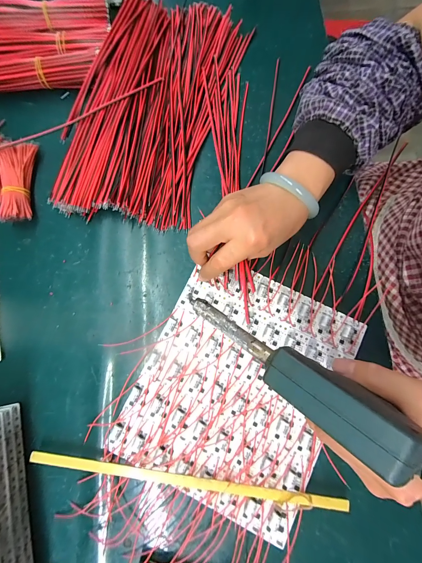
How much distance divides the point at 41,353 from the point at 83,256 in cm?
11.8

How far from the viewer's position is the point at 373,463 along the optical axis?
0.134m

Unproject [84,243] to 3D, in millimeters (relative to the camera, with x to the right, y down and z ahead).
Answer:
(-154, -47, 300)

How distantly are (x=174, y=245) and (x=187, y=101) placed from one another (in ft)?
0.602

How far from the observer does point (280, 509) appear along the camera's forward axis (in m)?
0.270

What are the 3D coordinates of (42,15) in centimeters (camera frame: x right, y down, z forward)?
(-21.6, -34.1, 29.7)

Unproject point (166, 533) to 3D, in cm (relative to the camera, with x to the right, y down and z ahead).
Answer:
(-4.5, 25.1, 27.0)

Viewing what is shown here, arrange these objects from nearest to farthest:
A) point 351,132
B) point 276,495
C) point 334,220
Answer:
1. point 351,132
2. point 276,495
3. point 334,220

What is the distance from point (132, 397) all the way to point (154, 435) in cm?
4.6

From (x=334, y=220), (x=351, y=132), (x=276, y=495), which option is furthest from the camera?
(x=334, y=220)

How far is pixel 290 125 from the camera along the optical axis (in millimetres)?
320

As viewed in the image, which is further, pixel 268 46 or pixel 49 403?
pixel 268 46

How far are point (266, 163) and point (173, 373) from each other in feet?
0.908

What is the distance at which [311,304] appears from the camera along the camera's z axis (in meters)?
0.296

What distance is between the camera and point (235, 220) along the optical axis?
22.2 centimetres

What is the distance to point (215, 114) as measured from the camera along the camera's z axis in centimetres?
31.6

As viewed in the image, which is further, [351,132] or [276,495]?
[276,495]

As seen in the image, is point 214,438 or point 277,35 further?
point 277,35

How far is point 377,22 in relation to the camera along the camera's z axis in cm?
23.4

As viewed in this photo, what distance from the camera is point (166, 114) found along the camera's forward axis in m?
0.297

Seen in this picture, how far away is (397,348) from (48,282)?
1.469 ft

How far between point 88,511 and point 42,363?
154mm

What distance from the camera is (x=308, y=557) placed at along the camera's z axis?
0.272 m
